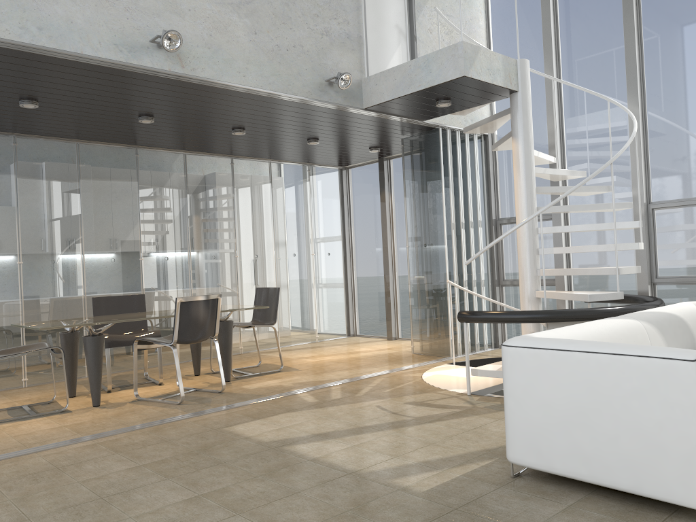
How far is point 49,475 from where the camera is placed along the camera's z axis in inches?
136

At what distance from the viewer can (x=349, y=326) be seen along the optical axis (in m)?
9.55

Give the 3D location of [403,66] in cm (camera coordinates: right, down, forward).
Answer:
(52, -182, 567)

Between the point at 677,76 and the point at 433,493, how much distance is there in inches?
203

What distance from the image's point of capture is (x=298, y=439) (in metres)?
3.95

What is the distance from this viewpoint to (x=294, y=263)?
8.87m

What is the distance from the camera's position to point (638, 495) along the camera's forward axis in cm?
276

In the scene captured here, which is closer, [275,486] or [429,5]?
[275,486]

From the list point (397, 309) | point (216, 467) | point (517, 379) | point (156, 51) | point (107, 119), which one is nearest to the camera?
point (517, 379)

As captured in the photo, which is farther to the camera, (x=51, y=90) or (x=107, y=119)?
(x=107, y=119)

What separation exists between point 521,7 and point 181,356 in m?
6.00

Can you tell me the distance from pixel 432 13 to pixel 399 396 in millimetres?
4400

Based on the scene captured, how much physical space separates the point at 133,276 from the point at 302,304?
2.58 metres

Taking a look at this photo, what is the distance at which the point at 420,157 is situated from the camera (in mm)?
7234

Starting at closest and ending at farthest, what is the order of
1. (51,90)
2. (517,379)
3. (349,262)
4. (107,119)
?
(517,379) < (51,90) < (107,119) < (349,262)

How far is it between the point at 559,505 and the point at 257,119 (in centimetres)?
482

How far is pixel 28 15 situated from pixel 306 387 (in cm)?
370

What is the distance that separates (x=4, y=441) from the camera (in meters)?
4.25

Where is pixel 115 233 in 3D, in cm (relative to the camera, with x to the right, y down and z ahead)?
(-274, -32, 711)

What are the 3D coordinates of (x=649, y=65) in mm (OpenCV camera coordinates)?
(3103, -2012, 6205)

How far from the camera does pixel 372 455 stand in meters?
3.53

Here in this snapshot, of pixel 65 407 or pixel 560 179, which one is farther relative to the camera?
pixel 560 179

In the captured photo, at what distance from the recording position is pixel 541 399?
2874 millimetres
